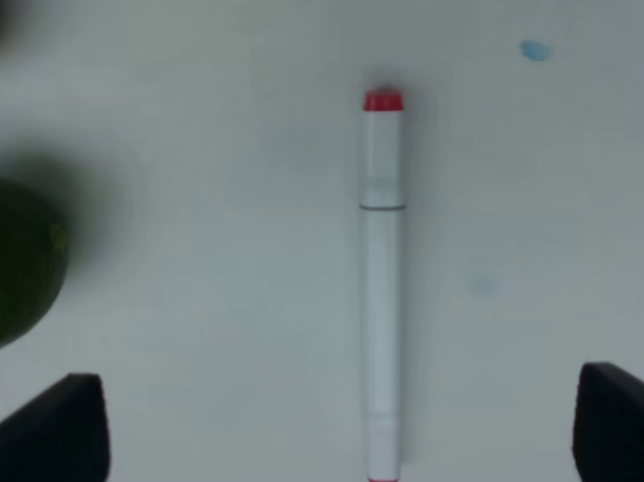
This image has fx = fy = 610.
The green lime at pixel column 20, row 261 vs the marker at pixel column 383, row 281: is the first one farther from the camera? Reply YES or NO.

NO.

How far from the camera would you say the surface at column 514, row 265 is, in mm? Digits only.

223

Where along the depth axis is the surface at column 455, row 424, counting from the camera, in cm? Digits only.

24.5

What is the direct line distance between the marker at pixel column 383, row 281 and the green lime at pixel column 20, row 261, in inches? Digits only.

4.6

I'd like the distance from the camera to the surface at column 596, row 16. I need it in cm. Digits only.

19.5

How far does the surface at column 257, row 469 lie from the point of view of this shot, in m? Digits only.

0.256

